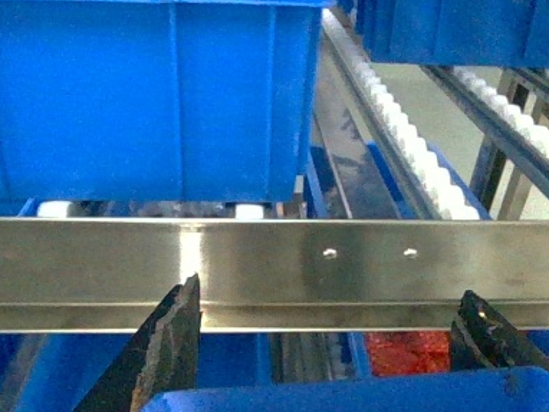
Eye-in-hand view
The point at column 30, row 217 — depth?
The camera sees the point at column 30, row 217 at a depth of 14.6 in.

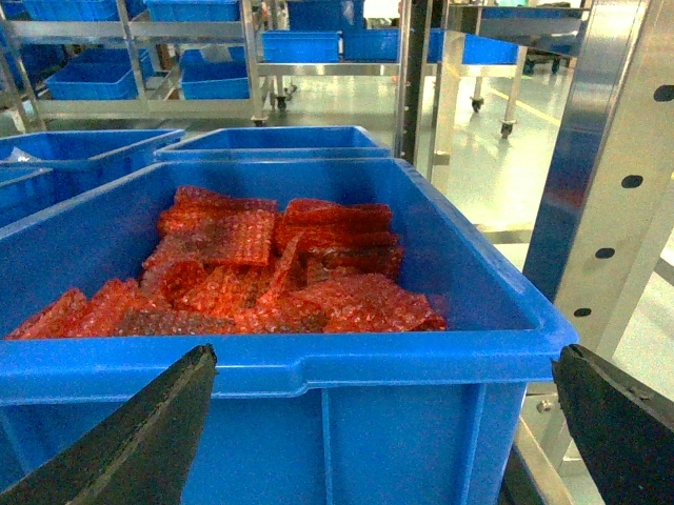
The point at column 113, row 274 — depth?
The camera sees the point at column 113, row 274 at a depth of 17.2 in.

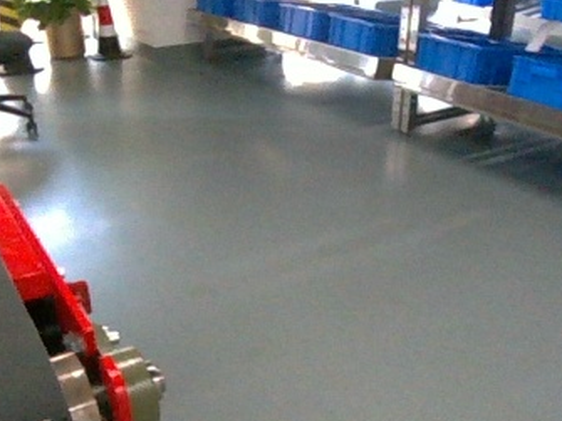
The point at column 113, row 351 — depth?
The camera sees the point at column 113, row 351 at a depth of 19.5 in.

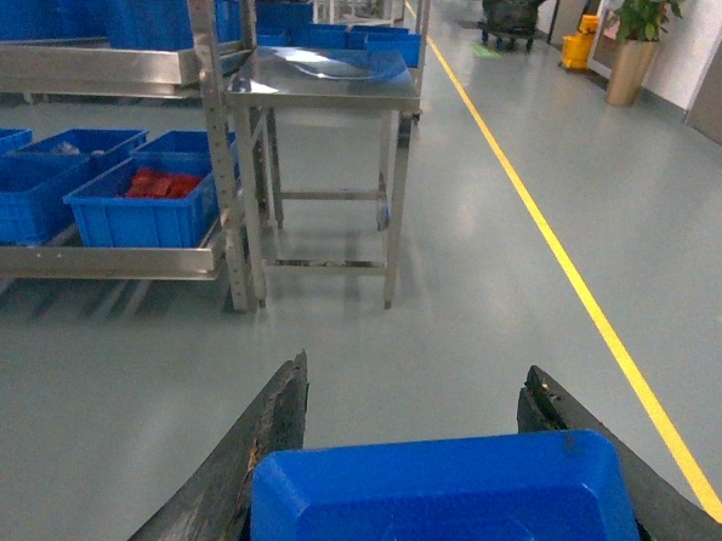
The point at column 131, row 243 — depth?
The camera sees the point at column 131, row 243 at a depth of 57.3 in.

